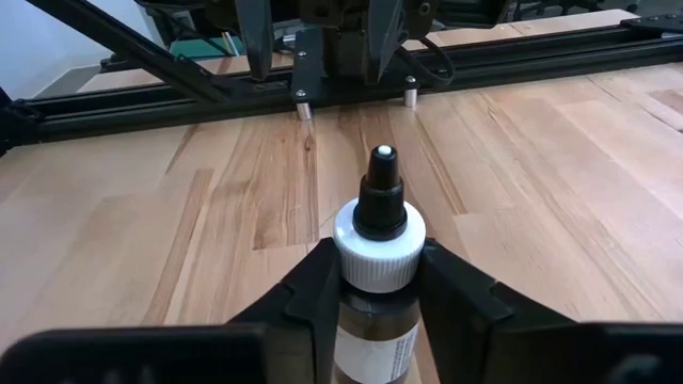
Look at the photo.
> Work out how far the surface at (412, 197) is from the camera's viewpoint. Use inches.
9.6 inches
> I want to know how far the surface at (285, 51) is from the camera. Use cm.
48.4 centimeters
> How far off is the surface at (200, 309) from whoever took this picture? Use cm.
19.2 centimeters
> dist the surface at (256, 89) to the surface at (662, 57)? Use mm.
422 millimeters
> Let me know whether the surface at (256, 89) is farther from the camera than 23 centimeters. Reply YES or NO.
YES
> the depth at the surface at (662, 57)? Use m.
0.355 meters
